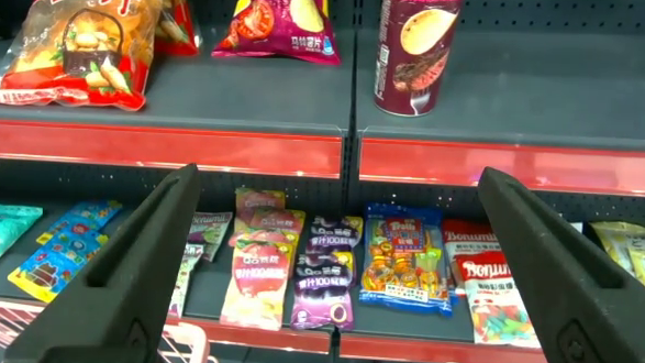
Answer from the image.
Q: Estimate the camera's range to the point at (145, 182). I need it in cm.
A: About 79.6 centimeters.
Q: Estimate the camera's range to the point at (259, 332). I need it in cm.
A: About 60.7 centimeters.
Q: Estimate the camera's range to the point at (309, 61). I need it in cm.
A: About 46.8 centimeters.
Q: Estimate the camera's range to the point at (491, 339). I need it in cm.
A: About 59.4 centimeters.
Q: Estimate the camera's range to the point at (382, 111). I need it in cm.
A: About 36.9 centimeters.
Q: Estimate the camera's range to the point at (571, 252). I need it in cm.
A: About 9.1 centimeters.
